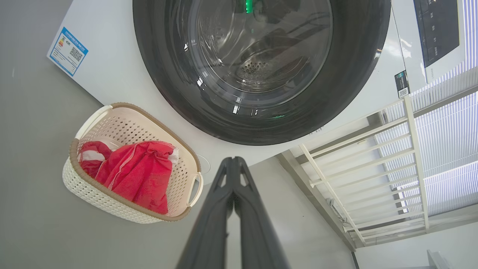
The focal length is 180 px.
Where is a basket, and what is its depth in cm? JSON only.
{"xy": [112, 127], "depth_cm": 46.4}
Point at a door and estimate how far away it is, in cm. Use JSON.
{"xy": [261, 71], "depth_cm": 44.9}
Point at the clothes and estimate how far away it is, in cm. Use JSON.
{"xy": [138, 175], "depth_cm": 39.3}
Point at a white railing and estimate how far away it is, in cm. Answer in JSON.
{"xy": [373, 160], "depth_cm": 156.2}
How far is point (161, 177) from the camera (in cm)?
42.0
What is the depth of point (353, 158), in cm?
160.6
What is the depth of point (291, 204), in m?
1.399
